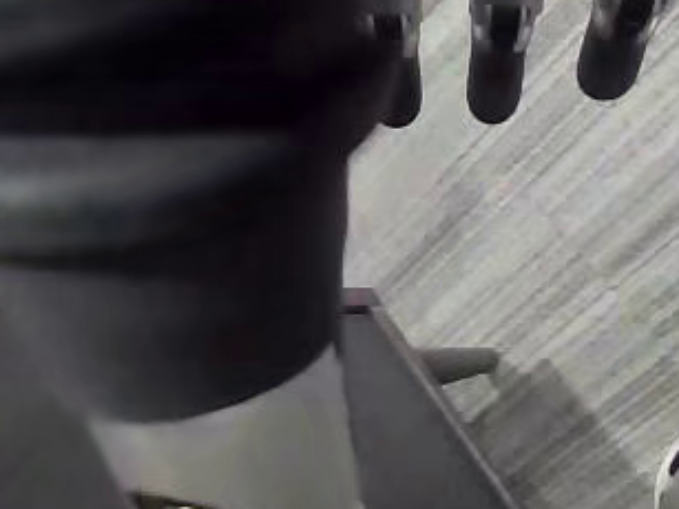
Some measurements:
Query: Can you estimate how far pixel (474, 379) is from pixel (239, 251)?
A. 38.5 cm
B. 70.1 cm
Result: B
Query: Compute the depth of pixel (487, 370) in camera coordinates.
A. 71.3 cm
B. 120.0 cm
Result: A
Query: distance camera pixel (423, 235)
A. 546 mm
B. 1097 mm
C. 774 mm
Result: C
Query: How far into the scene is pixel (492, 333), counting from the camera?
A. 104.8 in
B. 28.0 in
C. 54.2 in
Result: B
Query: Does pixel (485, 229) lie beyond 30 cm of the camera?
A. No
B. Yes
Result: B
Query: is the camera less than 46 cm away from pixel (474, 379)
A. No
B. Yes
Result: A
